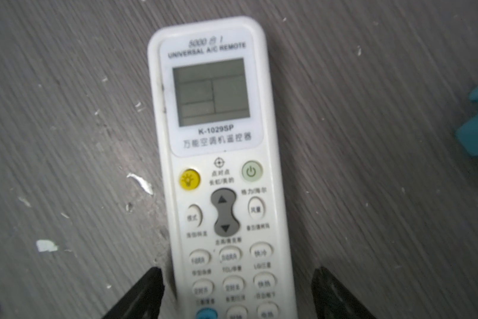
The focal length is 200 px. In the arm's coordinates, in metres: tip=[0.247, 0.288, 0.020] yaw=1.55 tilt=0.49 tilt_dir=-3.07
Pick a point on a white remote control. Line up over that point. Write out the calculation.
White remote control: pixel (209, 63)
Where the gripper would land: (236, 277)
Offset right in the image: about -0.011 m
Offset up in the image: about 0.089 m
Image right, in the arm's axes = (cos(yaw), sin(yaw)) = (cos(1.55), sin(1.55)) = (0.021, 1.000)
Image up, in the arm's axes = (-sin(yaw), cos(yaw)) = (-1.000, 0.021)
Move = offset right * image right + offset up * image up = -0.011 * (0.021, 1.000) + 0.089 * (-1.000, 0.021) = (-0.089, -0.009) m
New position = tip + move = (0.247, 0.288) + (-0.089, -0.009) = (0.158, 0.279) m
Distance to move = sqrt((-0.089)^2 + (-0.009)^2) = 0.089 m
Lined up already (within 0.02 m)? 0.089 >= 0.02, so no
